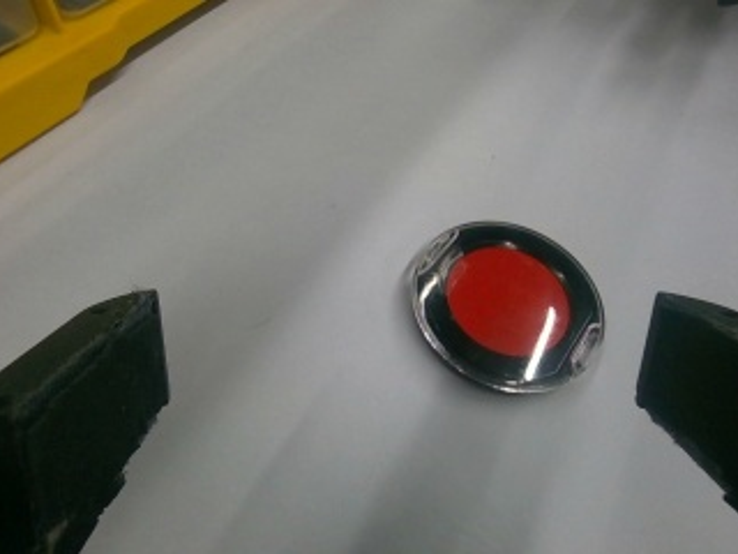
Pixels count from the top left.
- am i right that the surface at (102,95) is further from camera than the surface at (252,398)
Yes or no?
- yes
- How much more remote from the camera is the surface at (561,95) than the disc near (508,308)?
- 3.2 inches
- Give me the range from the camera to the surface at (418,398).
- 6.0 inches
